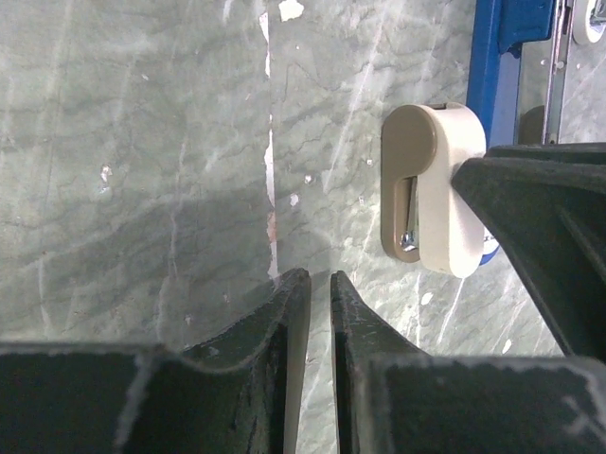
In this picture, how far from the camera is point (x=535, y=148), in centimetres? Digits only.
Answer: 12.2
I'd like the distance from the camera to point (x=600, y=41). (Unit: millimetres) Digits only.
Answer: 242
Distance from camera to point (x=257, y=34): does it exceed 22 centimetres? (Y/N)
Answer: N.
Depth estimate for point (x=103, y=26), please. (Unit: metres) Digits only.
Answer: 0.102
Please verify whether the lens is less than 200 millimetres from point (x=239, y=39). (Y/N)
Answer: Y.
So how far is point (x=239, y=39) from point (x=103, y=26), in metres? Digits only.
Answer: 0.035
